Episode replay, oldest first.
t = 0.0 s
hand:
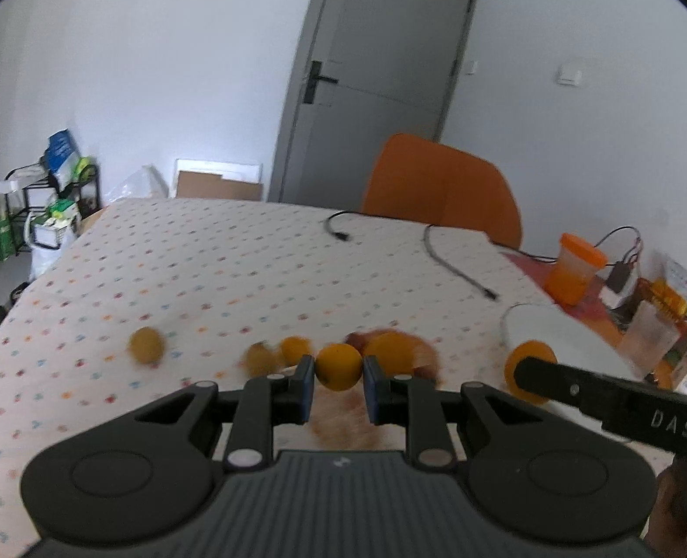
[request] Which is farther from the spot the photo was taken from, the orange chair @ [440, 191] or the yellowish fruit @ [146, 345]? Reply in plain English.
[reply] the orange chair
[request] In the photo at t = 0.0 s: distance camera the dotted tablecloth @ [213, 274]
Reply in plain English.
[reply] Depth: 32.3 cm.
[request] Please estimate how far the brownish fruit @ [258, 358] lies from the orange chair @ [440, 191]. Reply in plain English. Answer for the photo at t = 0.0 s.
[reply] I get 74.6 cm.
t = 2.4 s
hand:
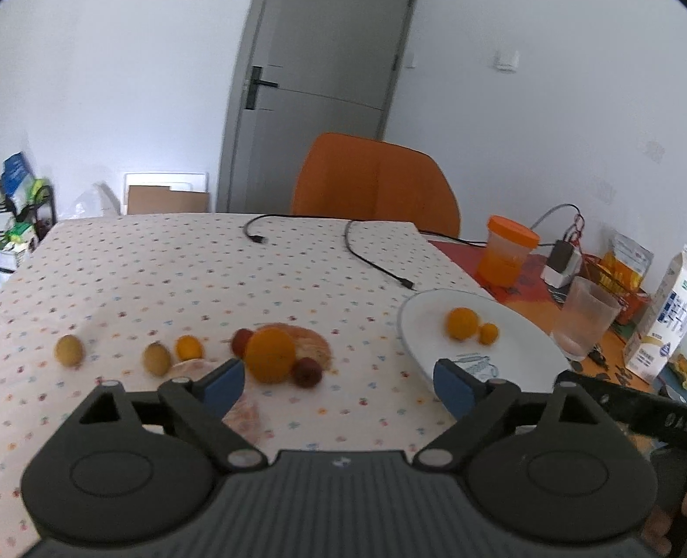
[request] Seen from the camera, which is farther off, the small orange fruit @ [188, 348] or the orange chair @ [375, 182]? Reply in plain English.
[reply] The orange chair sits farther back.
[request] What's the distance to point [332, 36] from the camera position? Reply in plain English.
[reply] Looks like 140.5 cm.
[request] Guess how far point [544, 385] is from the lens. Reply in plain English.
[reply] It's about 29.1 cm away.
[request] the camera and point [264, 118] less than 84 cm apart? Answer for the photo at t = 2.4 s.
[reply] No.
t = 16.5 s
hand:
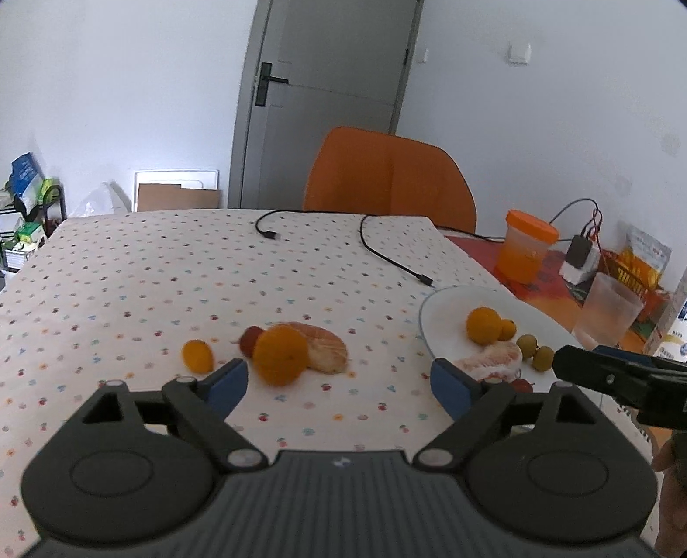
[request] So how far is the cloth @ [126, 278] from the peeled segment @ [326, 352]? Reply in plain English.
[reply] The distance is about 24.7 cm.
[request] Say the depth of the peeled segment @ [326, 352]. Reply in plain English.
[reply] Looks like 26.5 cm.
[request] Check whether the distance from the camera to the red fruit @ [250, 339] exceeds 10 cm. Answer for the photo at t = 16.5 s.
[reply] Yes.
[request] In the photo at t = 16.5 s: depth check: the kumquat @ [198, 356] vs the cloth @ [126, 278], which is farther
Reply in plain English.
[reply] The cloth sits farther back.
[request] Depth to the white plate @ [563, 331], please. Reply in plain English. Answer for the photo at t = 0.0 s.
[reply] Approximately 34.2 cm.
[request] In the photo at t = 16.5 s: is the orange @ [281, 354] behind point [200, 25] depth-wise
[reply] No.
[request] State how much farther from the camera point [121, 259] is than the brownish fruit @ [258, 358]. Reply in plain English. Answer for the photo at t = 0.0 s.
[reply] Approximately 8.5 cm.
